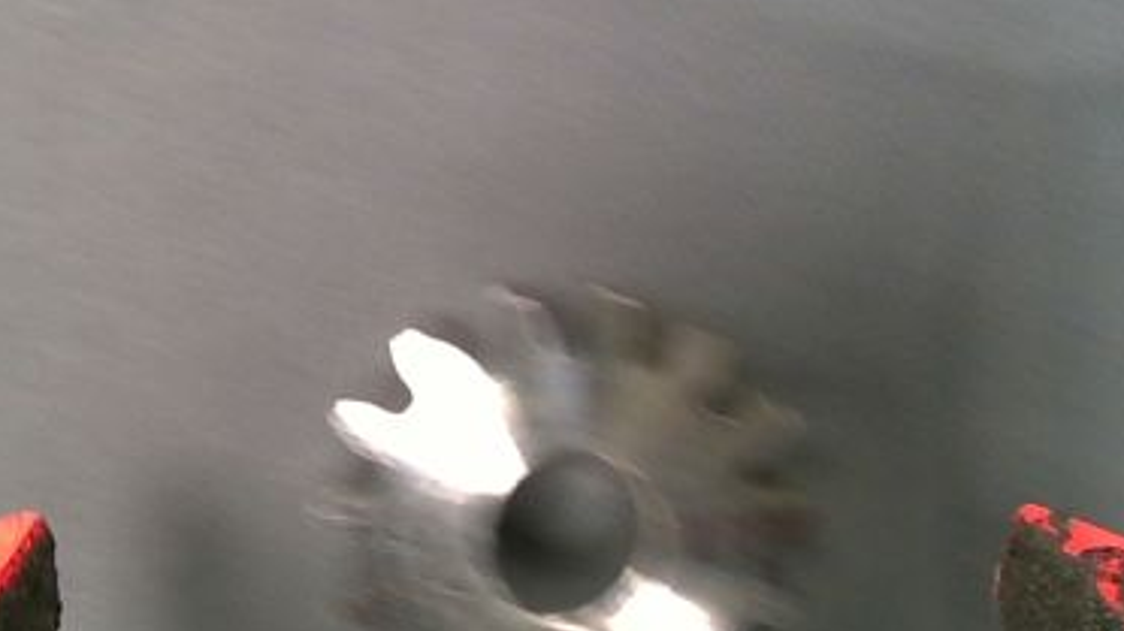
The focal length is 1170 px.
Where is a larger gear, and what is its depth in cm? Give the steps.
Pixel: (572, 517)
Endpoints: (359, 540), (802, 525)
Size in pixels = sqrt((802 - 359)**2 + (540 - 525)**2) = 443 px
True size ~ 4.8 cm
Depth = focal length * true size / size in pixels = 1170 * 4.8 / 443 = 12.7 cm
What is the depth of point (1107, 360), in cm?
13.0
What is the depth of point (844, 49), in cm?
12.9
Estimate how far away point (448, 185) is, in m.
0.127
